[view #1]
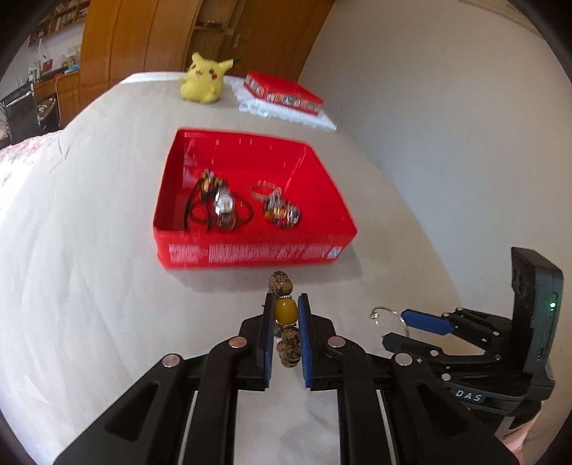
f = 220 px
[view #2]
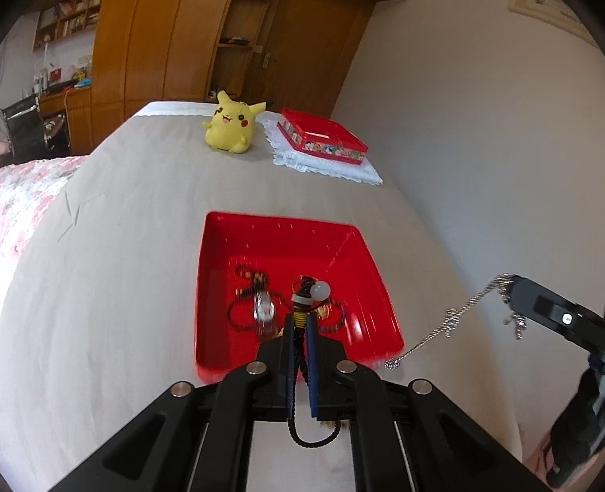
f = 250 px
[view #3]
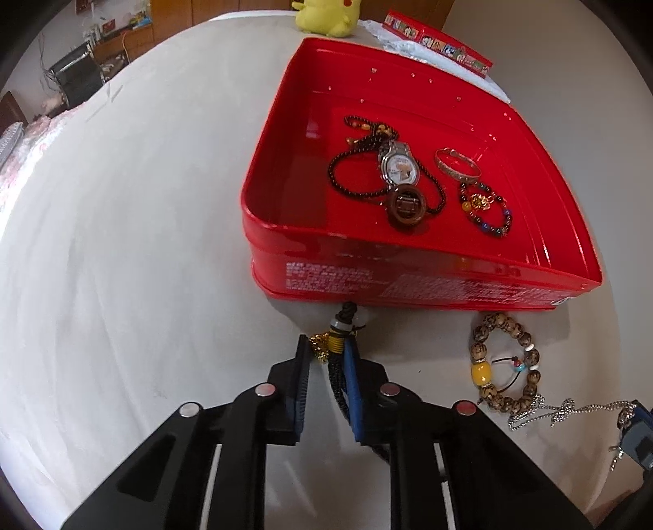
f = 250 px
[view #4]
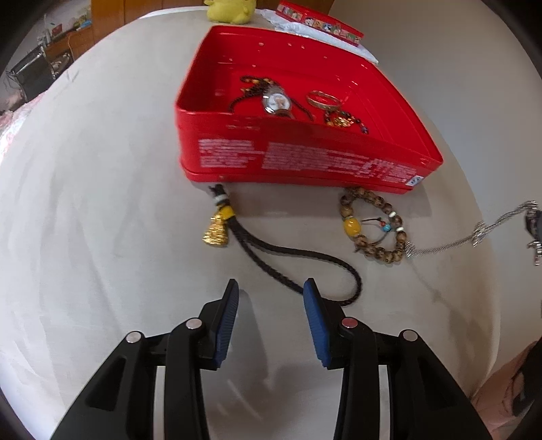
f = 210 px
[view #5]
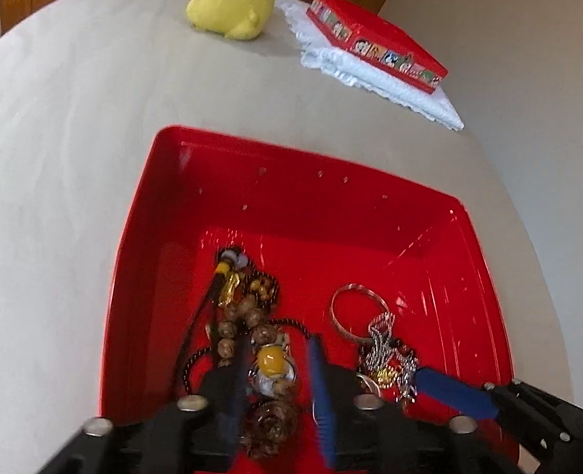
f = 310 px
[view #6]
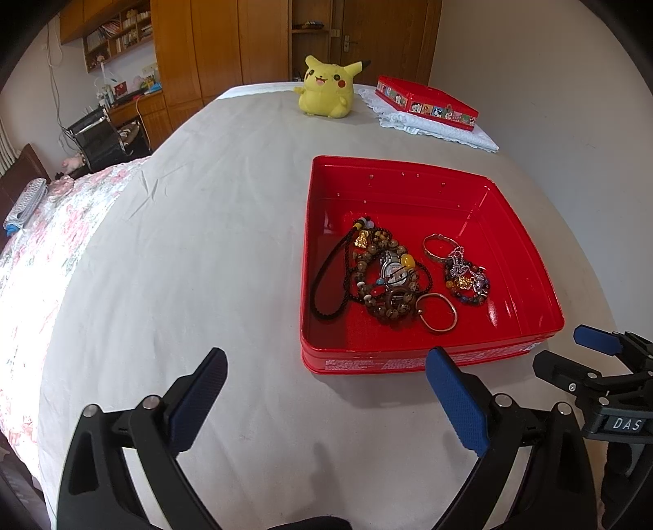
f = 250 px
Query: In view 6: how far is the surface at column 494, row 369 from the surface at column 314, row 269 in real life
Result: 21.7 cm.
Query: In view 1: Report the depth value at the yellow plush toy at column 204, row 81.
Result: 45.9 cm.
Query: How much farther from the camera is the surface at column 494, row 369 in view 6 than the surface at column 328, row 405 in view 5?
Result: 12.3 cm.
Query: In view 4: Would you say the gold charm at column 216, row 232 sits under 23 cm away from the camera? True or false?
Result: True.
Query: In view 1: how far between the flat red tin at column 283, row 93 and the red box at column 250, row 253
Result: 61.7 cm.
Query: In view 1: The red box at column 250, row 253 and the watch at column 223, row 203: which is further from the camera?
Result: The watch.
